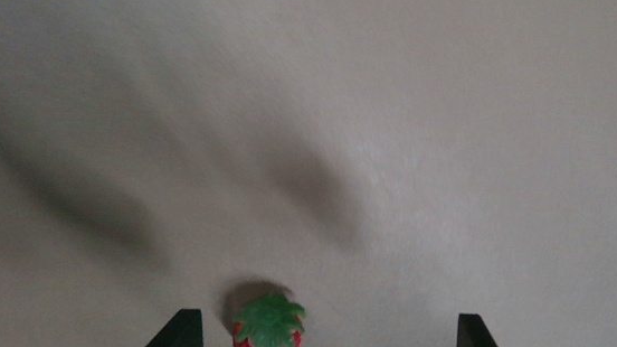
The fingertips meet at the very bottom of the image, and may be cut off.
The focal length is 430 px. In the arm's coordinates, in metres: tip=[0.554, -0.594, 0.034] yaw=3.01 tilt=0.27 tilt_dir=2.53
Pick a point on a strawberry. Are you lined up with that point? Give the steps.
Strawberry: pixel (268, 330)
Going straight down, the gripper lands at: (315, 290)
Offset right in the picture ≈ -0.023 m
Offset up in the picture ≈ -0.007 m
Picture right, in the arm's axes = (cos(yaw), sin(yaw)) = (cos(3.01), sin(3.01)) = (-0.991, 0.131)
Picture up, in the arm's axes = (-sin(yaw), cos(yaw)) = (-0.131, -0.991)
Move = offset right * picture right + offset up * picture up = -0.023 * (-0.991, 0.131) + (-0.007) * (-0.131, -0.991) = (0.024, 0.004) m
Target = tip + move = (0.554, -0.594) + (0.024, 0.004) = (0.578, -0.590) m
Distance to move = sqrt(0.024^2 + 0.004^2) = 0.024 m
Lined up (within 0.02 m)? 0.024 >= 0.02, so no
